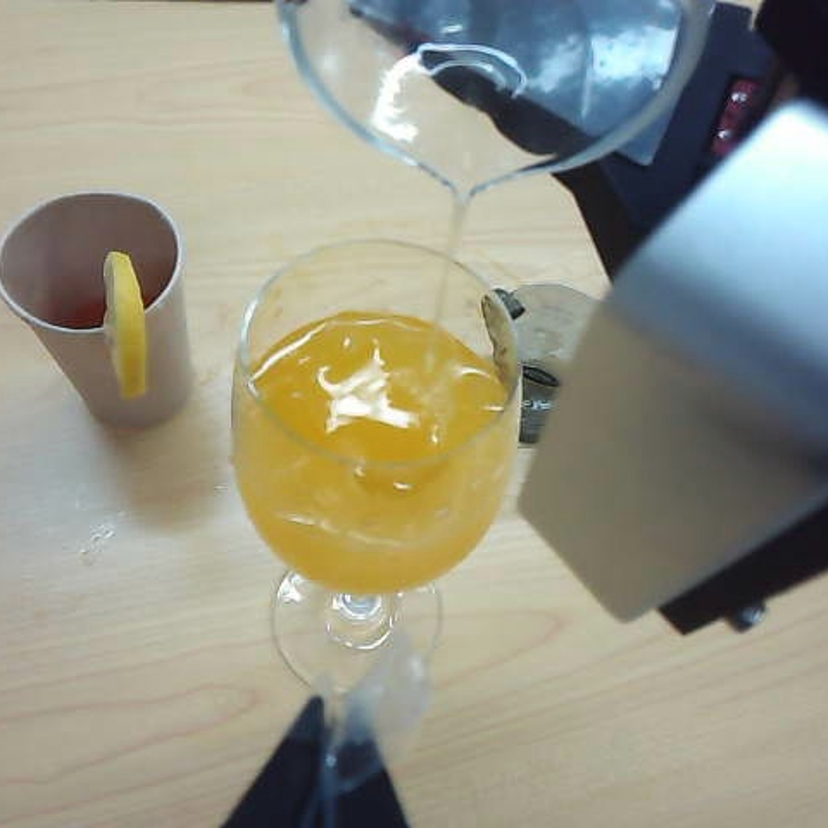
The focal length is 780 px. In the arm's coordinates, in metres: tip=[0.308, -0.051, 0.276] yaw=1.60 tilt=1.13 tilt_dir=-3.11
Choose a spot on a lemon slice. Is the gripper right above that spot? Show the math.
Lemon slice: pixel (126, 318)
Spot straight below the gripper: below the picture
Gap right in the picture ≈ -0.088 m
Gap up in the picture ≈ 0.160 m
Picture right, in the arm's axes = (cos(yaw), sin(yaw)) = (cos(1.60), sin(1.60)) = (-0.029, 1.000)
Picture up, in the arm's axes = (-sin(yaw), cos(yaw)) = (-1.000, -0.029)
Move = gap right × picture right + gap up × picture up = -0.088 × (-0.029, 1.000) + 0.160 × (-1.000, -0.029) = (-0.157, -0.093) m
Goal = tip + move = (0.308, -0.051) + (-0.157, -0.093) = (0.151, -0.144) m
Length of the move = √((-0.157)² + (-0.093)²) = 0.182 m
Lined up (within 0.02 m)? 0.182 ≥ 0.02, so no
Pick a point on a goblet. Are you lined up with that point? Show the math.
Goblet: pixel (373, 433)
Spot straight below the gripper: below the picture
Gap right in the picture ≈ 0.000 m
Gap up in the picture ≈ 0.081 m
Picture right, in the arm's axes = (cos(yaw), sin(yaw)) = (cos(1.60), sin(1.60)) = (-0.029, 1.000)
Picture up, in the arm's axes = (-sin(yaw), cos(yaw)) = (-1.000, -0.029)
Move = gap right × picture right + gap up × picture up = 0.000 × (-0.029, 1.000) + 0.081 × (-1.000, -0.029) = (-0.081, -0.002) m
Goal = tip + move = (0.308, -0.051) + (-0.081, -0.002) = (0.227, -0.053) m
Length of the move = √((-0.081)² + (-0.002)²) = 0.081 m
Lined up (within 0.02 m)? 0.081 ≥ 0.02, so no
